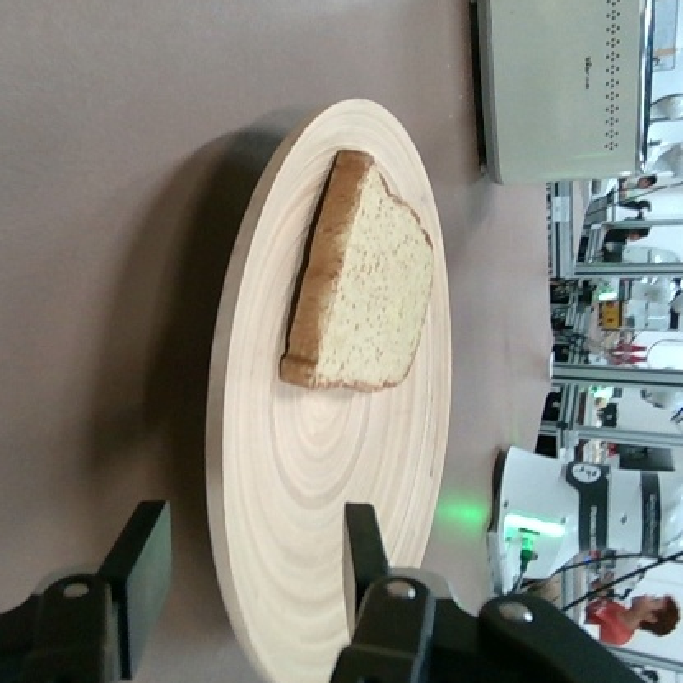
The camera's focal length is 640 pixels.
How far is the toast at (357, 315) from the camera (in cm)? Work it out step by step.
Actual span ≈ 10.8 cm
Endpoints: (341, 387), (387, 185)
Apparent span = √((387 − 341)² + (387 − 185)²) = 207 px
Depth = focal length × actual span / apparent span = 640 × 10.8 / 207 = 33.4 cm
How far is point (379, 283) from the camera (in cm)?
35.4
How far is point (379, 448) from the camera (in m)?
0.420
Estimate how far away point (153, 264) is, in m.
0.250
